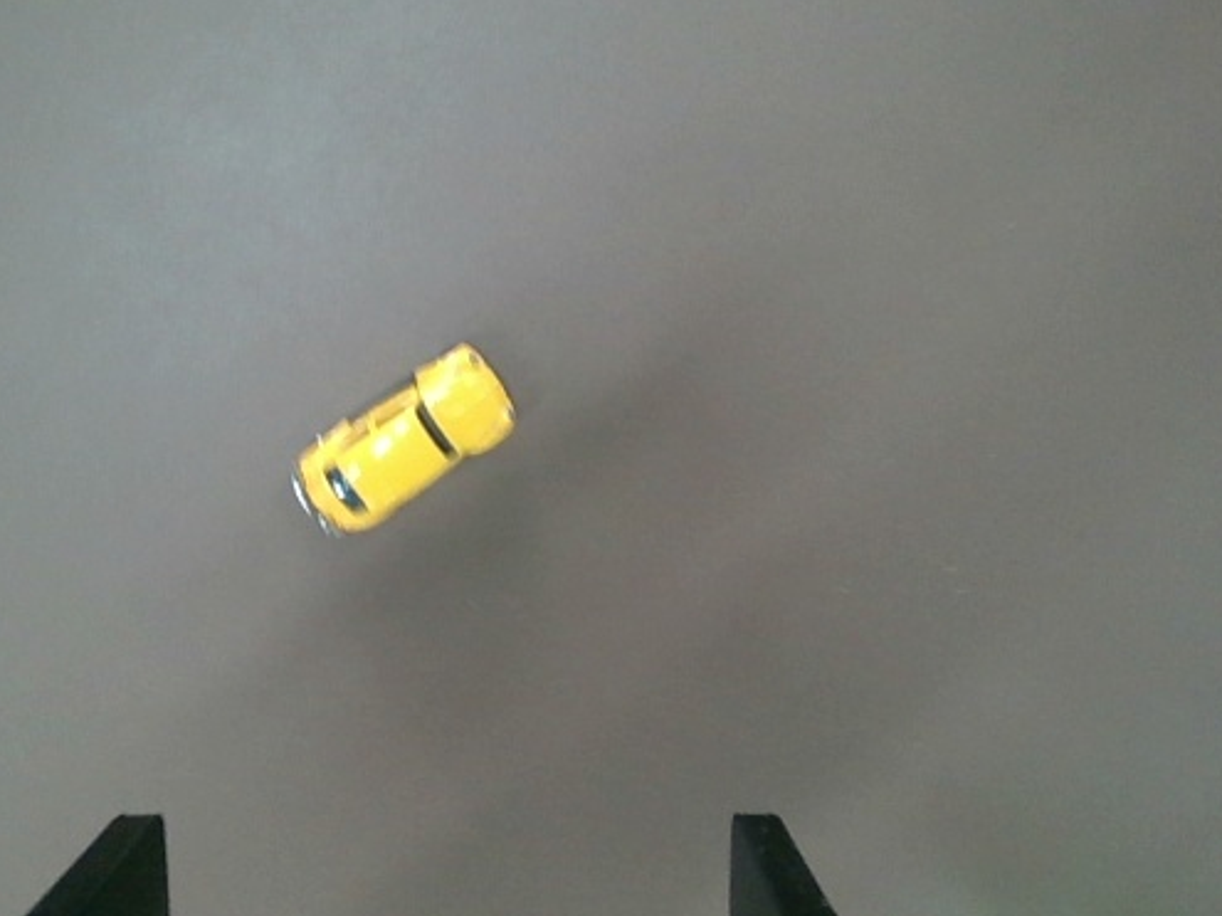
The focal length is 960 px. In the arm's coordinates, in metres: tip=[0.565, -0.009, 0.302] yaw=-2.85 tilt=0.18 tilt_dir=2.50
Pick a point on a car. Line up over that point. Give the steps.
Car: pixel (408, 438)
Spot straight below the gripper: (419, 460)
Error right in the picture ≈ -0.005 m
Error up in the picture ≈ 0.011 m
Picture right, in the arm's axes = (cos(yaw), sin(yaw)) = (cos(-2.85), sin(-2.85)) = (-0.958, -0.287)
Picture up, in the arm's axes = (-sin(yaw), cos(yaw)) = (0.287, -0.958)
Move = error right × picture right + error up × picture up = -0.005 × (-0.958, -0.287) + 0.011 × (0.287, -0.958) = (0.008, -0.009) m
Goal = tip + move = (0.565, -0.009) + (0.008, -0.009) = (0.573, -0.018) m
Length of the move = √(0.008² + (-0.009)²) = 0.012 m
Lined up before the move (within 0.02 m)? 0.012 < 0.02, so yes
